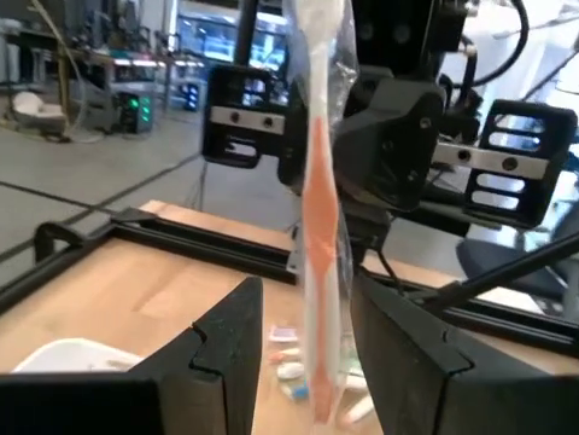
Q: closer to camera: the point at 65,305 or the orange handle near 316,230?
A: The orange handle near 316,230.
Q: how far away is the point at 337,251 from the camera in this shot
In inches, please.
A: About 5.2 inches.
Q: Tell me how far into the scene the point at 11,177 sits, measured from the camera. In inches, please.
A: About 111.0 inches.
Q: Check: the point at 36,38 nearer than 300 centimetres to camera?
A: No.
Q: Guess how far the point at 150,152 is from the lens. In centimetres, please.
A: About 410.6 centimetres.
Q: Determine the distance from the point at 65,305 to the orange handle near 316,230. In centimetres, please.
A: About 42.0 centimetres.
